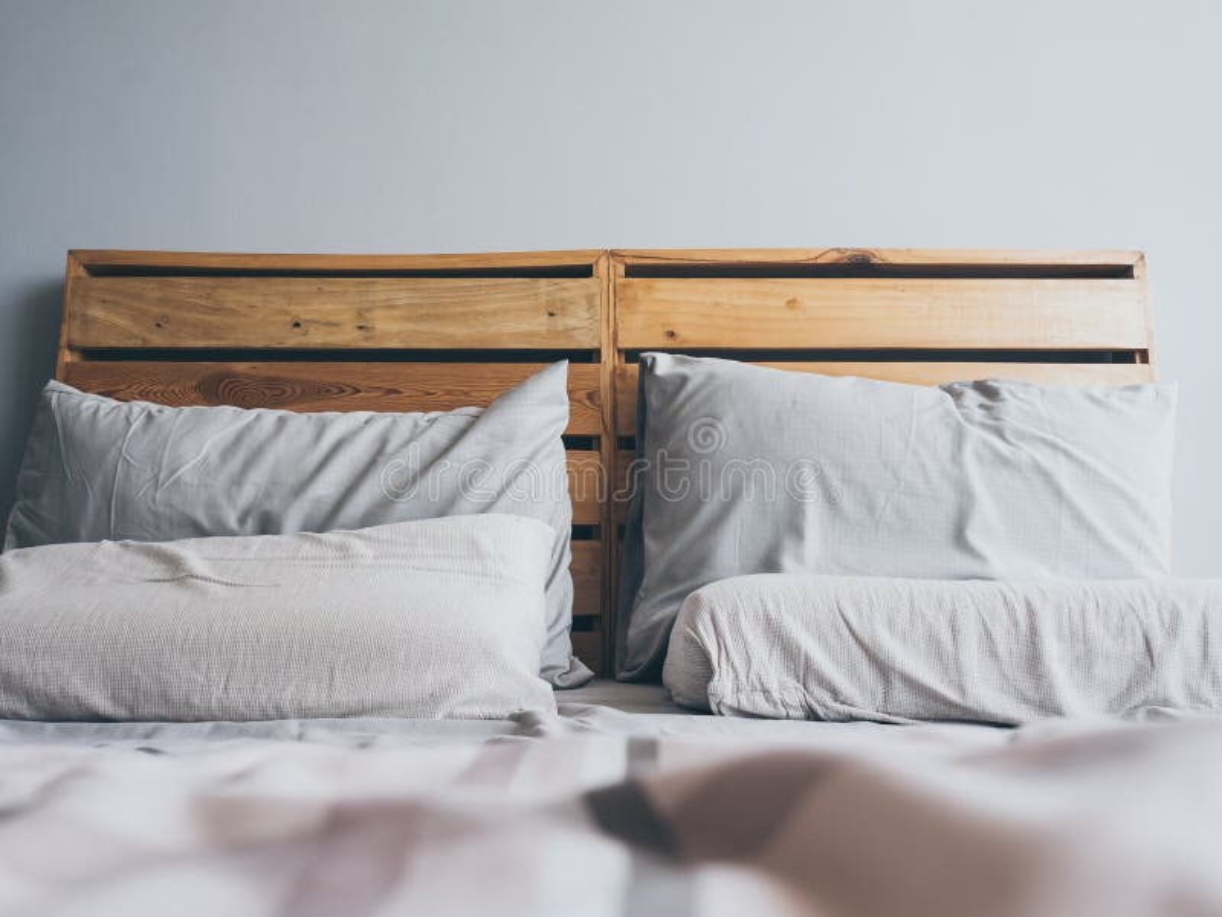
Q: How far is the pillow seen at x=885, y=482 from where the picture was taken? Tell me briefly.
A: Approximately 140 centimeters.
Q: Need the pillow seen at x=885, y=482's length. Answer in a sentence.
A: I'd put the pillow seen at x=885, y=482 at 67 centimeters.
